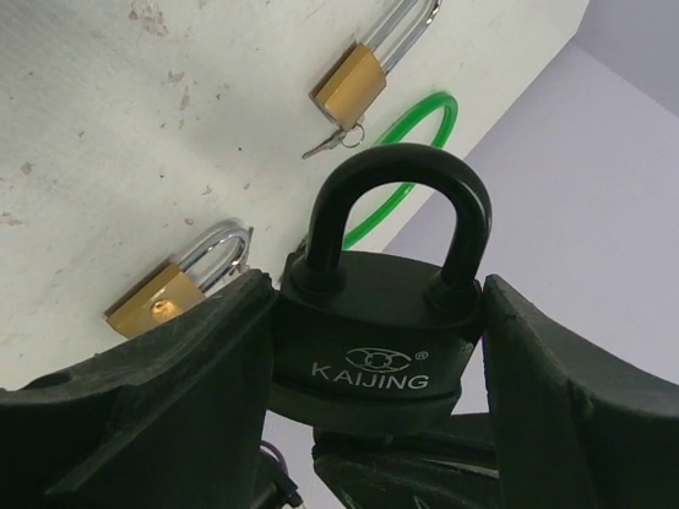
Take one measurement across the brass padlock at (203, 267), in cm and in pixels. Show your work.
Physical size ≈ 10.7 cm
Edge pixels: (122, 334), (251, 229)
Size in pixels = √((251 − 122)² + (334 − 229)²) = 166 px
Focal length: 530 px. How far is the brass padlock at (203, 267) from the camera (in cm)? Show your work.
Distance from the camera = focal length × physical size / size in pixels = 530 × 10.7 / 166 = 34.2 cm
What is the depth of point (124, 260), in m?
0.294
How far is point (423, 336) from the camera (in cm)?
12.8
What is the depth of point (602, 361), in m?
0.084
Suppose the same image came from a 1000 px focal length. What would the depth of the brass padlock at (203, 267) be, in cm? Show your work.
Distance from the camera = focal length × physical size / size in pixels = 1000 × 10.7 / 166 = 64.5 cm
